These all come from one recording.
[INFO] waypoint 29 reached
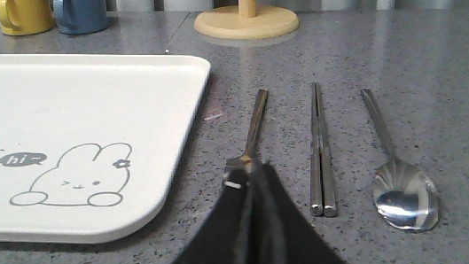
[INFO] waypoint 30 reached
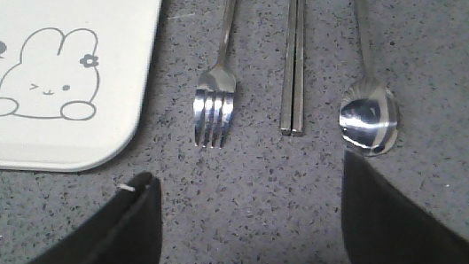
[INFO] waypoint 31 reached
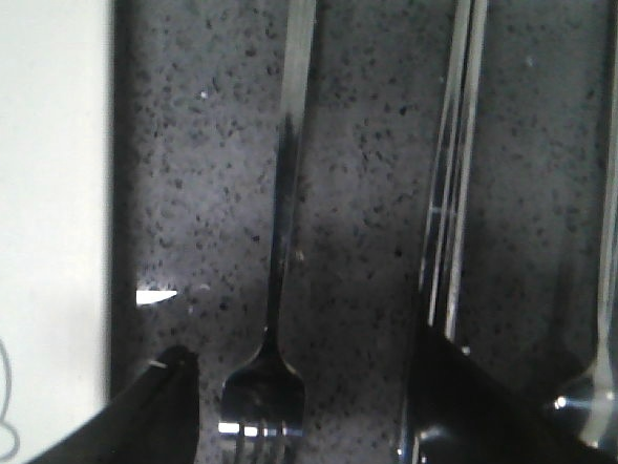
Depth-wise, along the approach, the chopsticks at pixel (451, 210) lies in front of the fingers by 50 mm.
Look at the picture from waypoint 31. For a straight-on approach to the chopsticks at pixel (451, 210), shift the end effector 42 mm right and 25 mm up.
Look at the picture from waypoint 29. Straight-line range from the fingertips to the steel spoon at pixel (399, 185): 176 mm.
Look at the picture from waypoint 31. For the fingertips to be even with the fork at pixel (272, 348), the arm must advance 35 mm.
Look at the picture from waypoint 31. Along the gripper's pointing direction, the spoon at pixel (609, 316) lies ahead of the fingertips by 44 mm.
